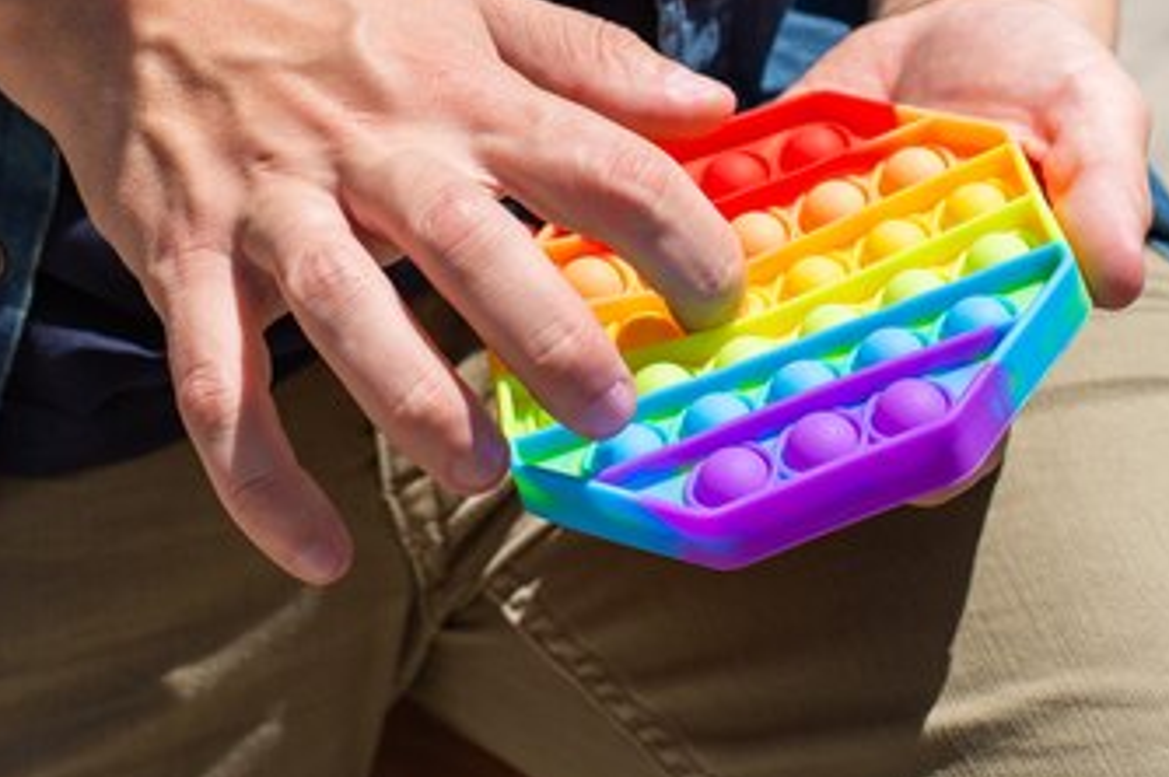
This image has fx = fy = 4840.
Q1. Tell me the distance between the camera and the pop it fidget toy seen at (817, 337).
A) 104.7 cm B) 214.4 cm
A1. A

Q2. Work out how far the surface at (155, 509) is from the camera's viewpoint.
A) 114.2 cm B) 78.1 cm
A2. A

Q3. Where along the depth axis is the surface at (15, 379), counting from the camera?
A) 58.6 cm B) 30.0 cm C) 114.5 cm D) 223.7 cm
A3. C

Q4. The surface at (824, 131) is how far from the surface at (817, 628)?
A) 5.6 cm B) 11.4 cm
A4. B

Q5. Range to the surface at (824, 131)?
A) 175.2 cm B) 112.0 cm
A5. B

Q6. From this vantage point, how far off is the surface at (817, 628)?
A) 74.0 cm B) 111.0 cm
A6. B

